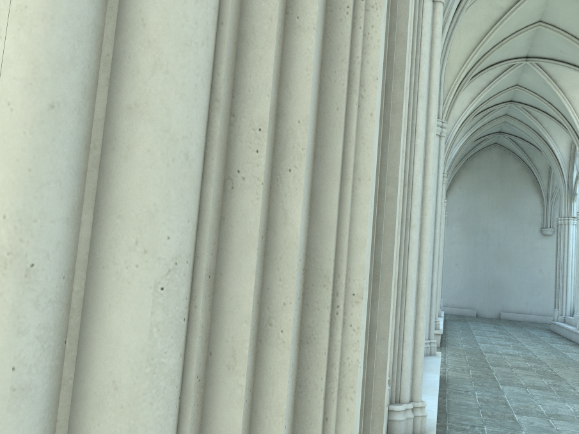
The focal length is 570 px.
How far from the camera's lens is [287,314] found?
2.33ft

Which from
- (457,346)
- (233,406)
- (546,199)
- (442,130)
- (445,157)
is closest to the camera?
(233,406)

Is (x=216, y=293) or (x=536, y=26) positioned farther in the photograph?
(x=536, y=26)

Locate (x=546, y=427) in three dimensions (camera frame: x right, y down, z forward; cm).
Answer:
(285, 233, 627)

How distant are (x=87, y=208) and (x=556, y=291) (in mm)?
21759

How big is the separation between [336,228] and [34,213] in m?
0.37

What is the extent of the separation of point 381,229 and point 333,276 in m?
0.43

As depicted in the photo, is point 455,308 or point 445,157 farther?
point 455,308

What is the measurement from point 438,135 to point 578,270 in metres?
11.9

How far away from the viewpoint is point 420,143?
14.7 ft

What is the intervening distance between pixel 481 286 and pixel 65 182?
26.0 m

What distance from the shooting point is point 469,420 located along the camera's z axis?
6.30 metres

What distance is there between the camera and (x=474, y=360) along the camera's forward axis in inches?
435

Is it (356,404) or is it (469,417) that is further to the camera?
(469,417)

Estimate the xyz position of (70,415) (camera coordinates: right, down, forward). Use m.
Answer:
(-0.24, 0.22, 0.63)

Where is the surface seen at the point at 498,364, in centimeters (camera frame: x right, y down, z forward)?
(398, 282, 1079)

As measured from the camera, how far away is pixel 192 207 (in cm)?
68

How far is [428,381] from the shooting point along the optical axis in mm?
6541

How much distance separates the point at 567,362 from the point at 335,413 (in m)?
12.8

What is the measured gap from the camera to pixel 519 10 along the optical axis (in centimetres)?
1224

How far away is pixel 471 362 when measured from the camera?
10853mm

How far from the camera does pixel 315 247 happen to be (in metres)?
0.76

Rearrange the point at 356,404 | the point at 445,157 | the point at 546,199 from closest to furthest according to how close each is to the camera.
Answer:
the point at 356,404 → the point at 445,157 → the point at 546,199
